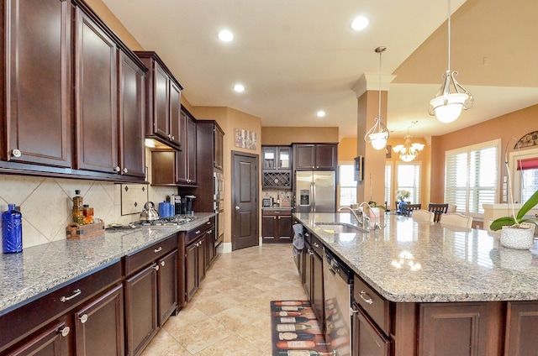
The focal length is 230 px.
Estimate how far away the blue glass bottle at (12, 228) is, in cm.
131.1
